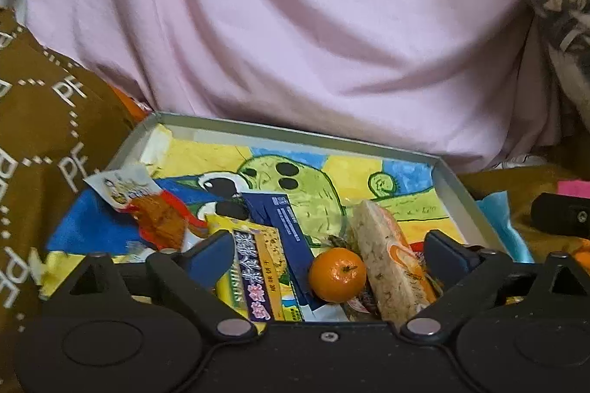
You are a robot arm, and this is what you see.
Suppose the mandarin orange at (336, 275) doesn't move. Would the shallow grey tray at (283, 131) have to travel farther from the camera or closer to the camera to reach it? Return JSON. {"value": "closer"}
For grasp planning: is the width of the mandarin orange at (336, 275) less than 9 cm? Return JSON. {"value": true}
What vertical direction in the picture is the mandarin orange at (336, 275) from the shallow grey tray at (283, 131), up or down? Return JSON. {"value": "down"}
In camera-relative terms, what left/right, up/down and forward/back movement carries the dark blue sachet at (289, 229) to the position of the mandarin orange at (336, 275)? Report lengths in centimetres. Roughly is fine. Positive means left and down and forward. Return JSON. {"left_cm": -4, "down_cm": 1, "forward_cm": -7}
